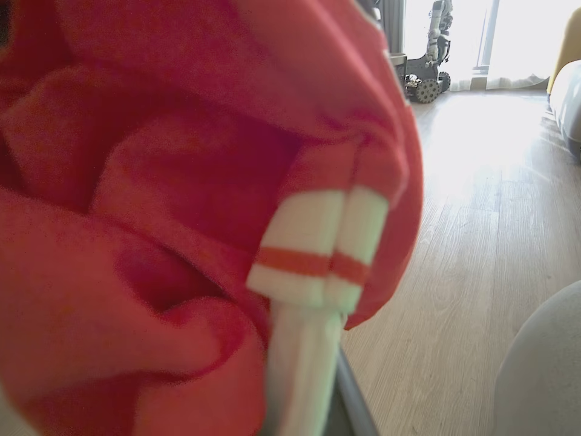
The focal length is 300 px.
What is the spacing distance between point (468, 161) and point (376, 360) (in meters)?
1.244

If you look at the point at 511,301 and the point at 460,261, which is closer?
the point at 511,301

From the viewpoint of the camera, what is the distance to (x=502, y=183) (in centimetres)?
127.1

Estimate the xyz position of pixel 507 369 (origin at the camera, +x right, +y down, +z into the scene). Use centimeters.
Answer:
(29.0, 20.3, 40.7)

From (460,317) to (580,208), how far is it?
2.412 ft

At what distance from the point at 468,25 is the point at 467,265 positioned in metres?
3.215

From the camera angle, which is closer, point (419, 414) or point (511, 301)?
point (419, 414)

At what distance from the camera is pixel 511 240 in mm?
942

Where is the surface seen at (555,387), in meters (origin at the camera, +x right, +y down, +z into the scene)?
(0.259, 0.166, 0.295)

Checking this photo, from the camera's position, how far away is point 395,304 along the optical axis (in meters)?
0.769

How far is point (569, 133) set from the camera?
1358 mm

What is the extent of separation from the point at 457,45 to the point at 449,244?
3082mm

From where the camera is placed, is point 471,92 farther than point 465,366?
Yes

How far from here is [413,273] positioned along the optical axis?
0.861 meters

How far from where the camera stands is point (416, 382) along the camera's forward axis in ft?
1.951

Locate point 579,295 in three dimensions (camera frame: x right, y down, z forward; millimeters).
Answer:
(337, 90, 356)

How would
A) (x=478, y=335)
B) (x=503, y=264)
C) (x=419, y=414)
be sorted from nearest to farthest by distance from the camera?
(x=419, y=414)
(x=478, y=335)
(x=503, y=264)

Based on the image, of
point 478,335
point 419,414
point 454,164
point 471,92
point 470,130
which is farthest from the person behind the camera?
point 471,92

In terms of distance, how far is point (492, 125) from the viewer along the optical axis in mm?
1963

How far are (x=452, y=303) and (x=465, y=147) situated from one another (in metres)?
1.229

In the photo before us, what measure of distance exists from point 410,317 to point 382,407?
234mm

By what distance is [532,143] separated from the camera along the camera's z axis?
1.620m

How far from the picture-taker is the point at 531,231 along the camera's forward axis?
0.964 meters
